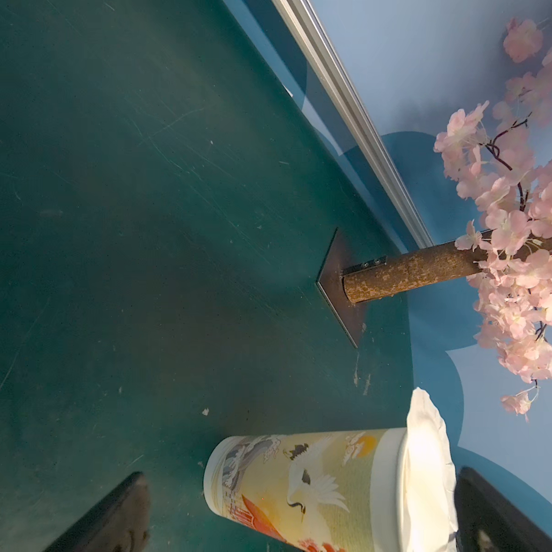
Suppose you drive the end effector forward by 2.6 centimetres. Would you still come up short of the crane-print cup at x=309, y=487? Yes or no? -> Yes
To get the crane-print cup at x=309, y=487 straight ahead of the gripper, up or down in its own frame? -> Down
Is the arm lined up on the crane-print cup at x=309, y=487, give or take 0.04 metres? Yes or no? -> No
